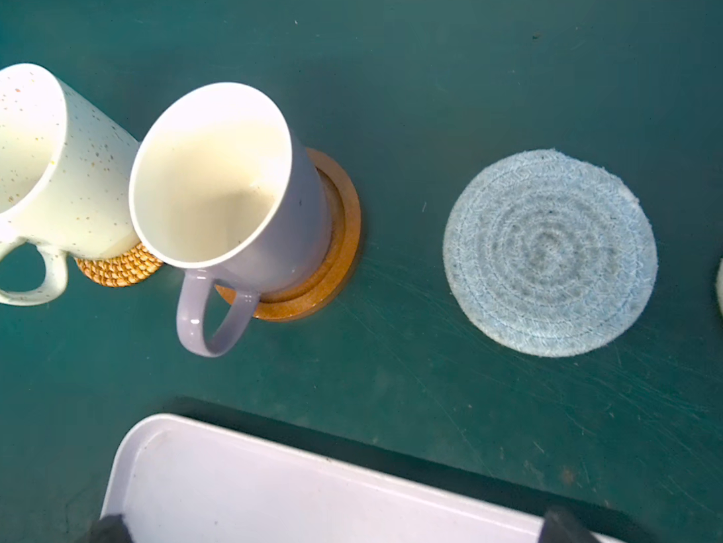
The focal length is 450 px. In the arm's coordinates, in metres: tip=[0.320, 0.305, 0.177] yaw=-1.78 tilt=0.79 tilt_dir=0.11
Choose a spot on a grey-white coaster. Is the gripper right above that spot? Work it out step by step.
Grey-white coaster: at (549, 252)
Where the gripper would land: (405, 463)
Gap right in the picture ≈ 0.084 m
Gap up in the picture ≈ 0.104 m
Picture right, in the arm's axes = (cos(yaw), sin(yaw)) = (cos(-1.78), sin(-1.78)) = (-0.208, -0.978)
Picture up, in the arm's axes = (-sin(yaw), cos(yaw)) = (0.978, -0.208)
Move = gap right · picture right + gap up · picture up = 0.084 · (-0.208, -0.978) + 0.104 · (0.978, -0.208) = (0.084, -0.104) m
Goal = tip + move = (0.320, 0.305) + (0.084, -0.104) = (0.404, 0.201) m
Length of the move = √(0.084² + (-0.104)²) = 0.134 m
Lined up (within 0.02 m)? 0.134 ≥ 0.02, so no
